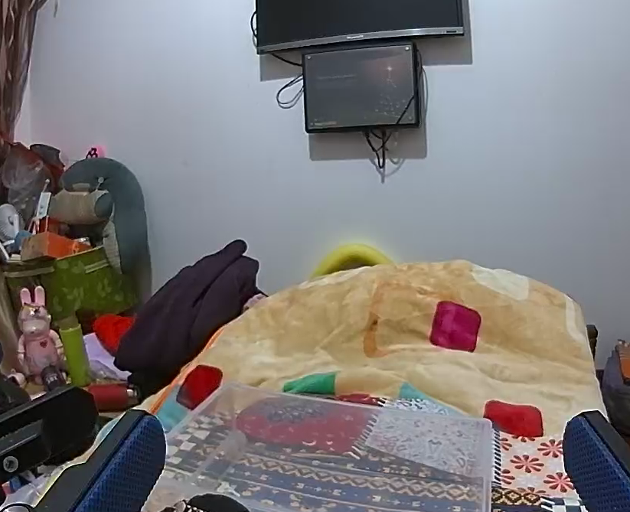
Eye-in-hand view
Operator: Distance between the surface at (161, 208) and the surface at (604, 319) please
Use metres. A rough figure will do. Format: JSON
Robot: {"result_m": 1.8}
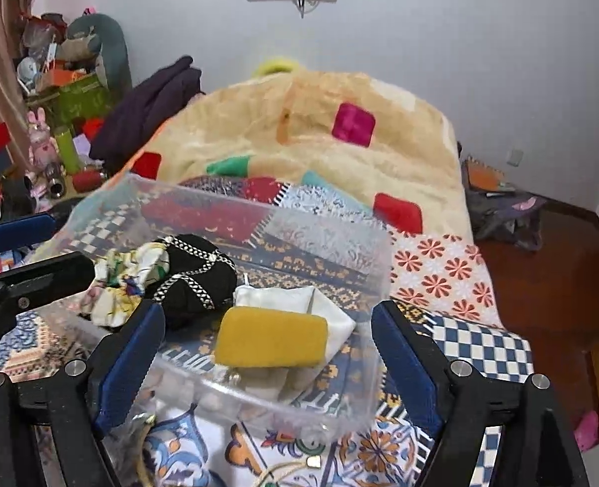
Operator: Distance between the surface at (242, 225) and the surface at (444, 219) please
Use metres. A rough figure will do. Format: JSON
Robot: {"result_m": 0.4}
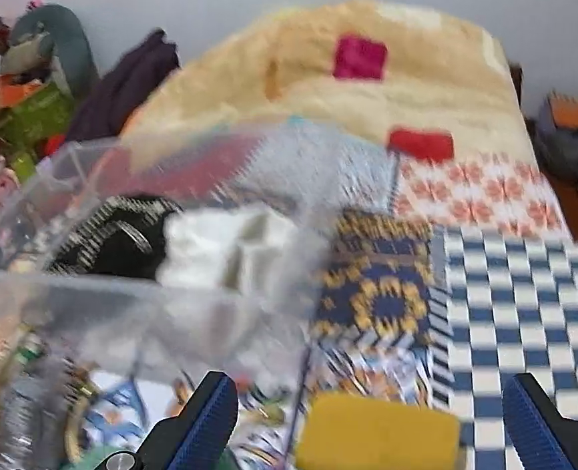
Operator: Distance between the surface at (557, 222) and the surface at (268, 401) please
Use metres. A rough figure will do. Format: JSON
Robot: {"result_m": 0.3}
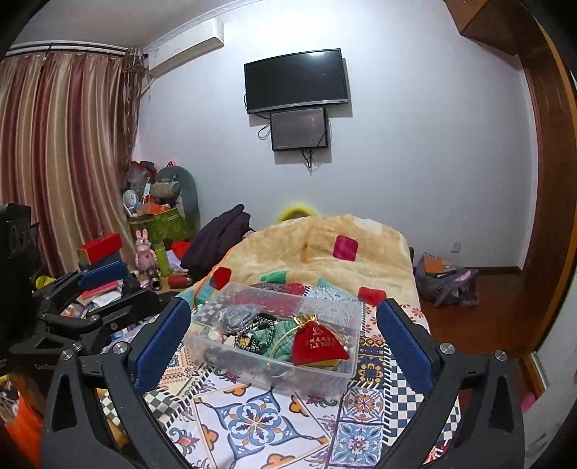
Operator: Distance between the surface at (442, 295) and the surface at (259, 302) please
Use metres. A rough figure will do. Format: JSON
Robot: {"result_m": 1.3}
